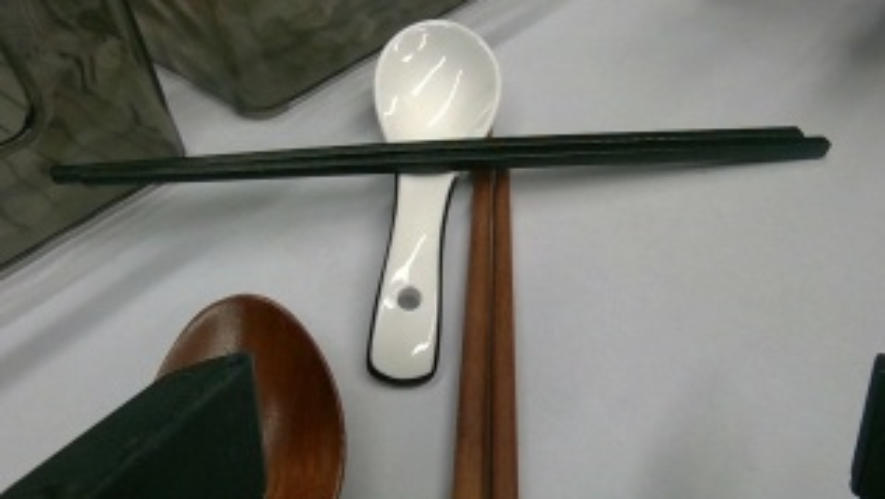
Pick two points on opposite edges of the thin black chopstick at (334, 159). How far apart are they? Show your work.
Physical size ≈ 24.7 cm
Edge pixels: (54, 170), (827, 142)
Size in pixels = sqrt((827 - 54)^2 + (170 - 142)^2) = 774 px
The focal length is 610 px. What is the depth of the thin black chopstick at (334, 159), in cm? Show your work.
Distance from the camera = focal length * physical size / size in pixels = 610 * 24.7 / 774 = 19.5 cm
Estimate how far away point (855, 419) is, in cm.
15.8
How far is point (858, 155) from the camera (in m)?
0.229
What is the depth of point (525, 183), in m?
0.201
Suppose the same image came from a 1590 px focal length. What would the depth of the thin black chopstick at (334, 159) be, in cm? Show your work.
Distance from the camera = focal length * physical size / size in pixels = 1590 * 24.7 / 774 = 50.7 cm
